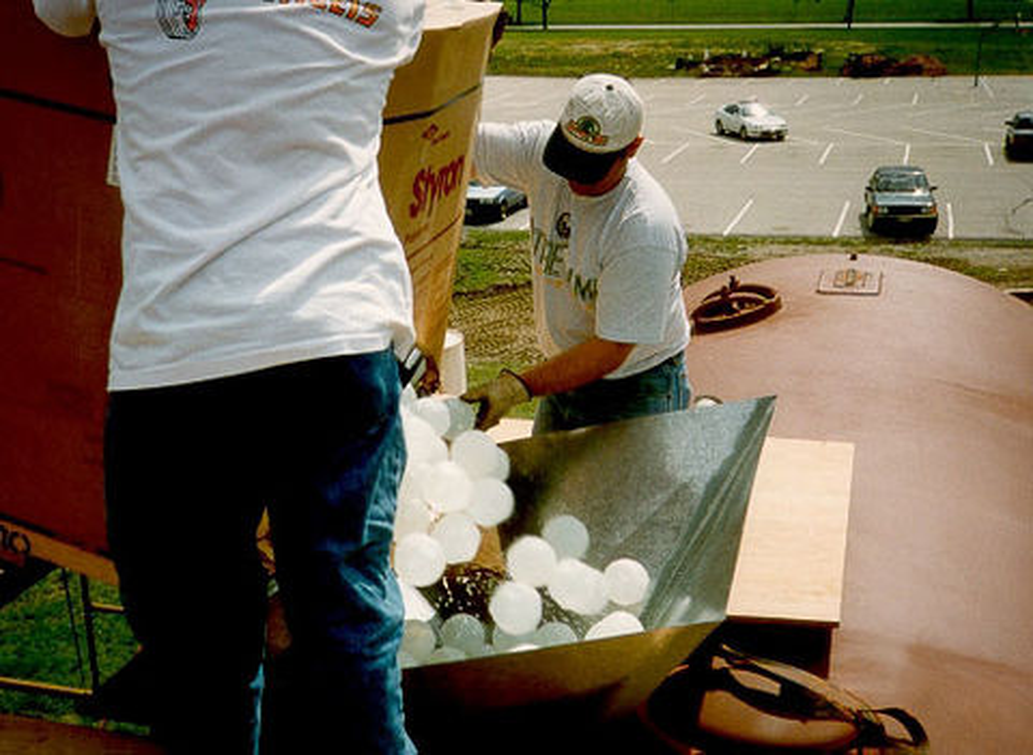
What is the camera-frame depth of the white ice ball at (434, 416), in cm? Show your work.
Edges: (441, 396), (441, 436)
Actual size parallel to the image plane ≈ 9.7 cm
Size in the image = 436 − 396 = 40 px
Focal length ≈ 1080 px
Depth = focal length × actual size / size in the image = 1080 × 9.7 / 40 = 261.9 cm
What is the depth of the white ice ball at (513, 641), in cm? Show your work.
Edges: (491, 640), (536, 645)
Actual size parallel to the image plane ≈ 9.6 cm
Size in the image = √((536 − 491)² + (645 − 640)²) = 45 px
Depth = focal length × actual size / size in the image = 1080 × 9.6 / 45 = 230.4 cm
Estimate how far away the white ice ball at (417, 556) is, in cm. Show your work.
Edges: (420, 532), (420, 588)
Actual size parallel to the image plane ≈ 11.9 cm
Size in the image = 588 − 532 = 56 px
Depth = focal length × actual size / size in the image = 1080 × 11.9 / 56 = 229.5 cm
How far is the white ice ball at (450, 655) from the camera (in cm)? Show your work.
Edges: (428, 660), (467, 656)
Actual size parallel to the image plane ≈ 7.6 cm
Size in the image = √((467 − 428)² + (660 − 656)²) = 39 px
Depth = focal length × actual size / size in the image = 1080 × 7.6 / 39 = 210.5 cm
